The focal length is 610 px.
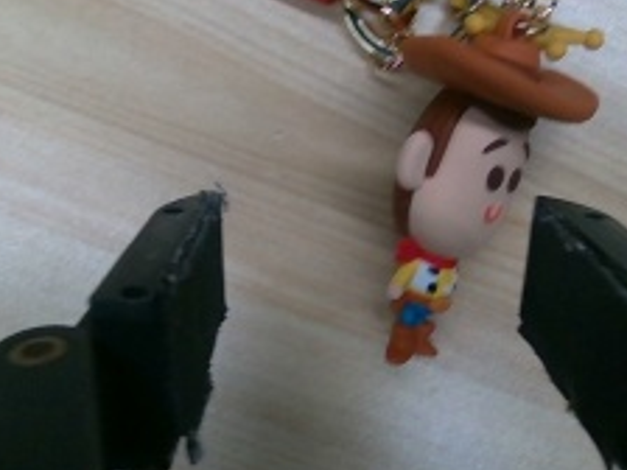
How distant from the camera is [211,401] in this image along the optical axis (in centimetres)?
14.7

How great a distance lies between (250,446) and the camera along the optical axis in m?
0.148

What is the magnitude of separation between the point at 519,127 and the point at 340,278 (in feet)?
0.175

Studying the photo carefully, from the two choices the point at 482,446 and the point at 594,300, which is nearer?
the point at 594,300

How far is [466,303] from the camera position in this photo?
5.74 inches

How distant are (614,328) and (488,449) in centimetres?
8.5

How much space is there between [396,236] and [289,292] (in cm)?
2.8

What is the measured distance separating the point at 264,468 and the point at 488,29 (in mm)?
112

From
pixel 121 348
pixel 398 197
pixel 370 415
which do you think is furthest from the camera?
pixel 370 415

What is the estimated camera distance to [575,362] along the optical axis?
8.5 centimetres

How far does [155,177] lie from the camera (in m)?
0.140

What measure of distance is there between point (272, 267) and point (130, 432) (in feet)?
0.231

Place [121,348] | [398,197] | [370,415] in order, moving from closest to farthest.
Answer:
[121,348]
[398,197]
[370,415]

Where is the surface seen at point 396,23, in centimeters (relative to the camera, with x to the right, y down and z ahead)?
(1.8, -4.7, 13.3)

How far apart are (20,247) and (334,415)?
8.3 cm

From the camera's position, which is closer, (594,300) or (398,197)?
(594,300)

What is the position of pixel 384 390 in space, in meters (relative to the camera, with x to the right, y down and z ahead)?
(0.017, 0.037, 0.147)

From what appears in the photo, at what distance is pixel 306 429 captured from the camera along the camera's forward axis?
148mm

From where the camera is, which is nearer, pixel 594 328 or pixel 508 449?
pixel 594 328

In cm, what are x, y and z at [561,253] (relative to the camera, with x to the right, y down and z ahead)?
(3.7, 0.3, 8.9)

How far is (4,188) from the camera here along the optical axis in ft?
0.458

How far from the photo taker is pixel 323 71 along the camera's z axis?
0.452 ft

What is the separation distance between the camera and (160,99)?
0.138 m
